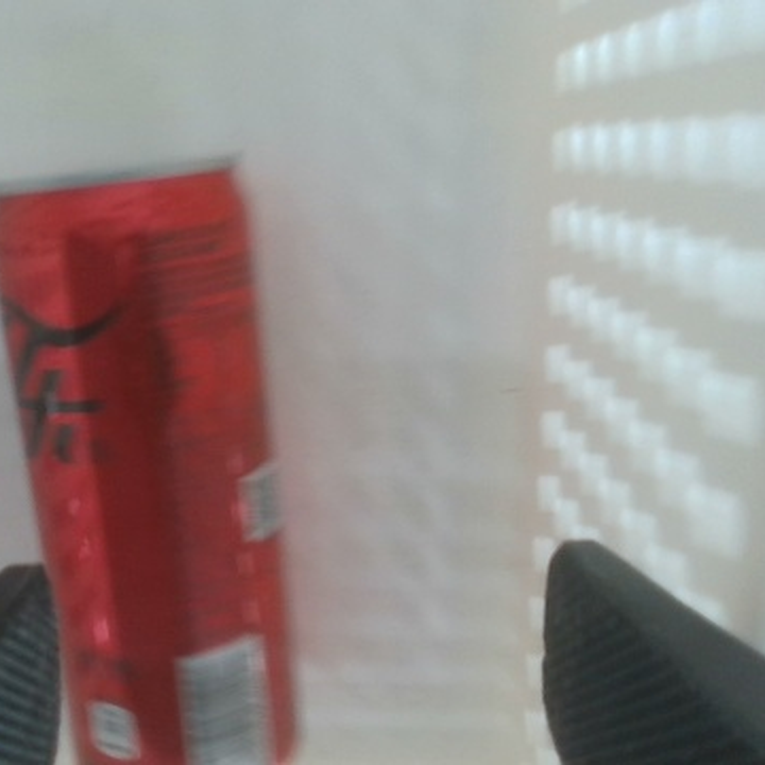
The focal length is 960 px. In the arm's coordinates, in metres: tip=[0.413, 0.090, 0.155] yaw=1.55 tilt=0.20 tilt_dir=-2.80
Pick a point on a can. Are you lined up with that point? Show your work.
Can: pixel (198, 502)
Spot straight below the gripper: (329, 408)
Error right in the image ≈ -0.026 m
Error up in the image ≈ -0.006 m
Image right, in the arm's axes = (cos(yaw), sin(yaw)) = (cos(1.55), sin(1.55)) = (0.021, 1.000)
Image up, in the arm's axes = (-sin(yaw), cos(yaw)) = (-1.000, 0.021)
Move = error right × image right + error up × image up = -0.026 × (0.021, 1.000) + (-0.006) × (-1.000, 0.021) = (0.005, -0.026) m
Target = tip + move = (0.413, 0.090) + (0.005, -0.026) = (0.418, 0.064) m
Length of the move = √(0.005² + (-0.026)²) = 0.026 m
Lined up (within 0.02 m)? 0.026 ≥ 0.02, so no
